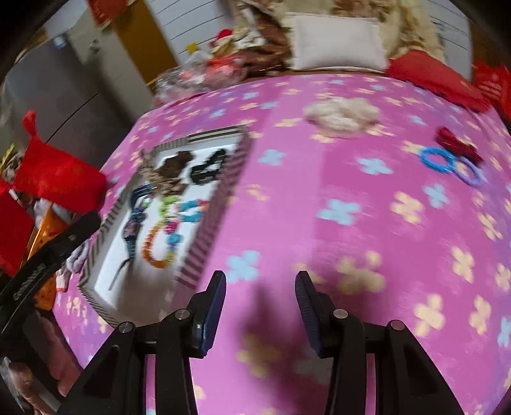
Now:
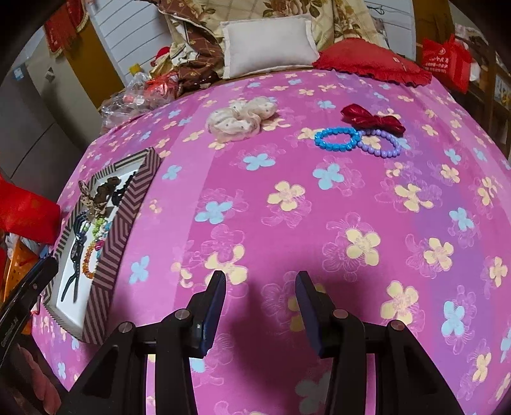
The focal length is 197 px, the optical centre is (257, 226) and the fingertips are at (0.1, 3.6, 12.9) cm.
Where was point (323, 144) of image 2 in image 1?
[428, 162]
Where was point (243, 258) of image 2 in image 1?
[382, 266]
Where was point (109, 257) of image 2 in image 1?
[199, 246]
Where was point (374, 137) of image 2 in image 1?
[462, 164]
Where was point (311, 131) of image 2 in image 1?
[413, 145]
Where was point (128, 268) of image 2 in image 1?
[222, 263]
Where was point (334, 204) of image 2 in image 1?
[445, 223]
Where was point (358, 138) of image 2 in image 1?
[452, 163]
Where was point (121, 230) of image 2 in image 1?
[214, 215]
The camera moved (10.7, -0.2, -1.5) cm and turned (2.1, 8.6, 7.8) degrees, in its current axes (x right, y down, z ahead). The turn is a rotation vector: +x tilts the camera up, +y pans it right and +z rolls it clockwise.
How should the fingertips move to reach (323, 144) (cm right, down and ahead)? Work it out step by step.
In image 1: (428, 162)
Lens distortion: too large to triangulate
Depth by eye ≈ 23.8 cm
Right of the camera ≈ 8.8 cm
Down from the camera ≈ -11.0 cm
Offset = (right, down, depth) − fingertips = (8.8, -11.0, 23.8) − (0.1, 3.6, 12.9) = (8.7, -14.6, 10.9) cm
Between the fingers? no
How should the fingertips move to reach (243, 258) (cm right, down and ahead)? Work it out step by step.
In image 1: (382, 266)
Lens distortion: too large to triangulate
Depth by eye ≈ 18.7 cm
Right of the camera = (x − centre x) × depth ÷ focal length = (243 − 257) × 18.7 ÷ 197 = -1.3 cm
Down from the camera = (y − centre y) × depth ÷ focal length = (258 − 226) × 18.7 ÷ 197 = 3.0 cm
Offset = (right, down, depth) − fingertips = (-1.3, 3.0, 18.7) − (0.1, 3.6, 12.9) = (-1.4, -0.6, 5.8) cm
Between the fingers? no
